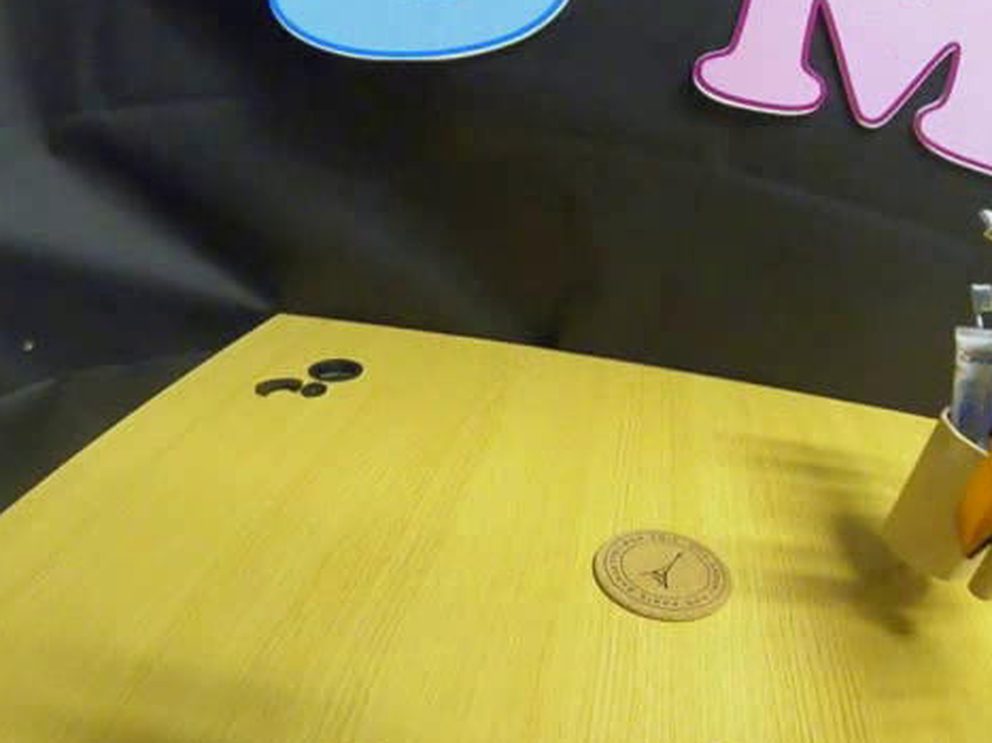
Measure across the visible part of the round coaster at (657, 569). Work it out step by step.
Actual size ≈ 8.6 cm
Edge pixels: (595, 575), (727, 575)
Size in the image = 727 - 595 = 132 px
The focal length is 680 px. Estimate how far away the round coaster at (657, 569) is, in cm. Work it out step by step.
Depth = focal length × actual size / size in the image = 680 × 8.6 / 132 = 44.3 cm
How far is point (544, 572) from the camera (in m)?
0.41
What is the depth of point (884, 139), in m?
0.51
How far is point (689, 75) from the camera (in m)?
0.49
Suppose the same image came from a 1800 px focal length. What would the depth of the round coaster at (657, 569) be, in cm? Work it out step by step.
Depth = focal length × actual size / size in the image = 1800 × 8.6 / 132 = 117.3 cm
